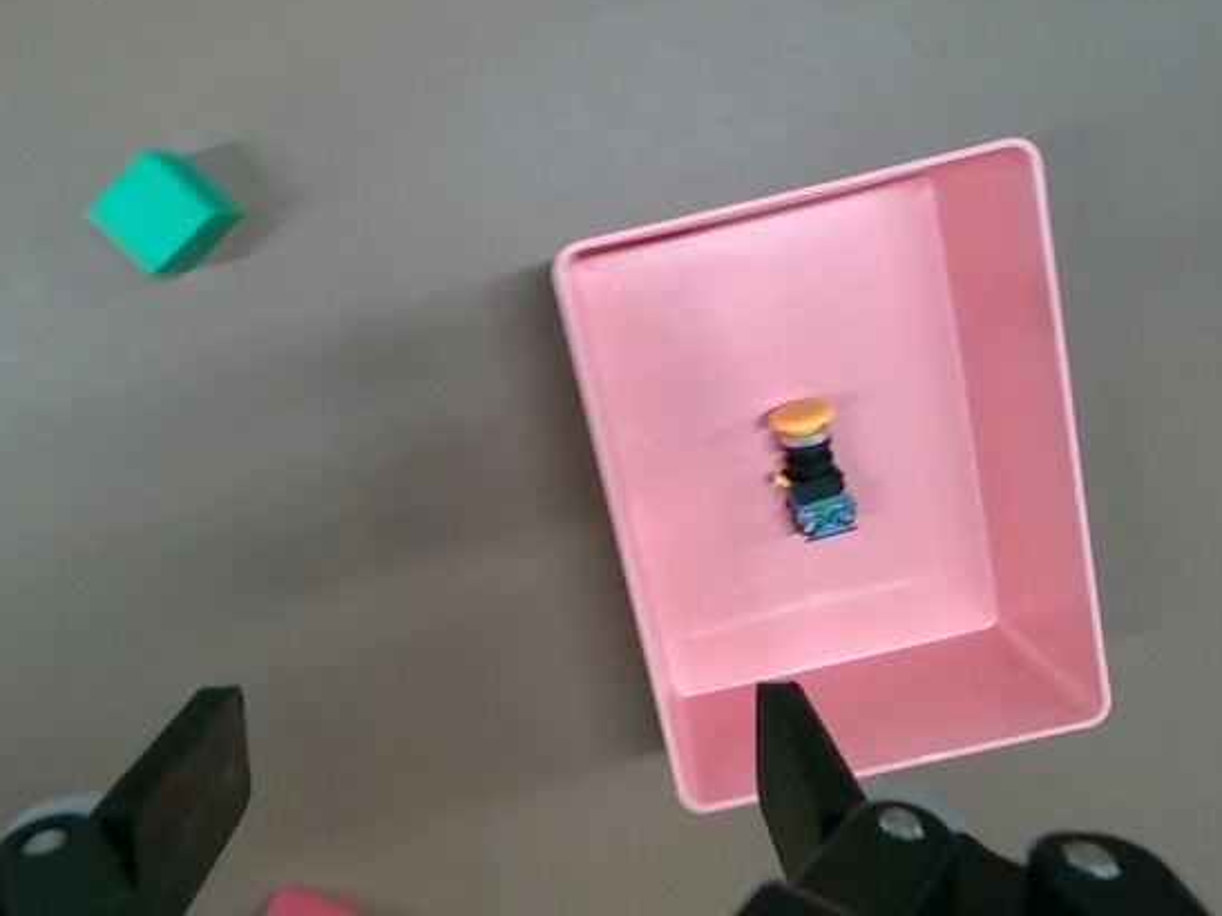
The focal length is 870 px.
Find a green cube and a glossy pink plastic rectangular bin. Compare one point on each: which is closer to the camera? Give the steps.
Green cube: at (164, 213), depth: about 46.0 cm
Glossy pink plastic rectangular bin: at (890, 296), depth: about 52.2 cm
Comparison: 46.0 < 52.2
Answer: green cube
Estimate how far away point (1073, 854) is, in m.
0.096
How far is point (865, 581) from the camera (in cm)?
55.8
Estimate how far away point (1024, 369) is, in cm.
45.2
